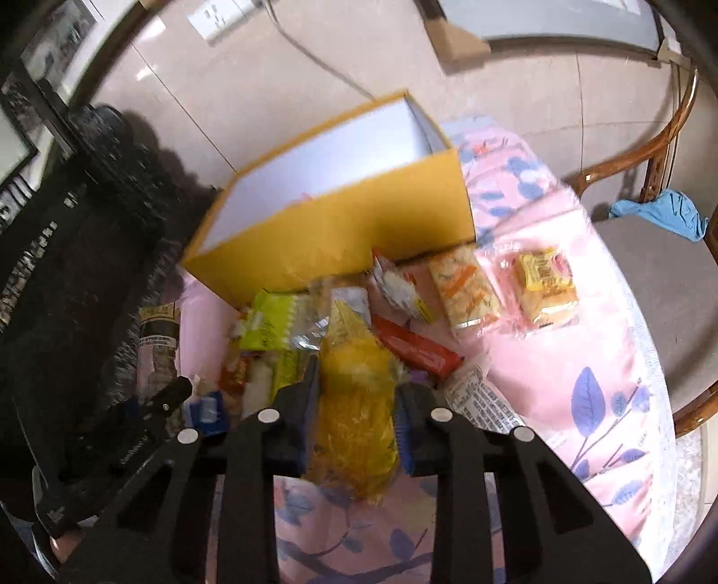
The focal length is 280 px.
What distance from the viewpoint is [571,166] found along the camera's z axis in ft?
1.548

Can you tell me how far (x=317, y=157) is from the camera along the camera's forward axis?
0.402 m

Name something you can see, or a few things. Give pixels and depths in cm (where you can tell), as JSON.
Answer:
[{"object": "pink leaf-patterned tablecloth", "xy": [584, 360], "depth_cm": 17.0}, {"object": "blue cloth", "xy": [664, 216]}, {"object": "yellow snack bag", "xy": [355, 395]}, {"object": "red bar", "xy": [418, 348], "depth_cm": 23.1}, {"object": "wooden chair", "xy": [651, 252]}, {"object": "green packet", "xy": [269, 324]}]

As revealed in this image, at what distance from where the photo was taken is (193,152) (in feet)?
1.530

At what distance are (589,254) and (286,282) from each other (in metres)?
0.336

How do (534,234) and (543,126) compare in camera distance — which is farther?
(543,126)

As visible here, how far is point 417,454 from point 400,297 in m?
0.202

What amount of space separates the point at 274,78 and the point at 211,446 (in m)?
0.529

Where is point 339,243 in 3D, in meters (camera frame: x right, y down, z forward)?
(-0.016, -0.050, 0.262)

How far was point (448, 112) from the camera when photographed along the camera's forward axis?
41.8 centimetres

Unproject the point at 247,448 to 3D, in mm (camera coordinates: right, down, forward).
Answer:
(-28, 39, 59)

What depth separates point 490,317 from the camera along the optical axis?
0.749 feet

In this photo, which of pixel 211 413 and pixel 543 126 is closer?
pixel 211 413

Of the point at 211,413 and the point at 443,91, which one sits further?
the point at 443,91

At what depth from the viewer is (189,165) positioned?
1.605 ft

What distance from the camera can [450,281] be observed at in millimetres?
258

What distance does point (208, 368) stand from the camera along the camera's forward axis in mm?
372

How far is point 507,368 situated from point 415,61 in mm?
482
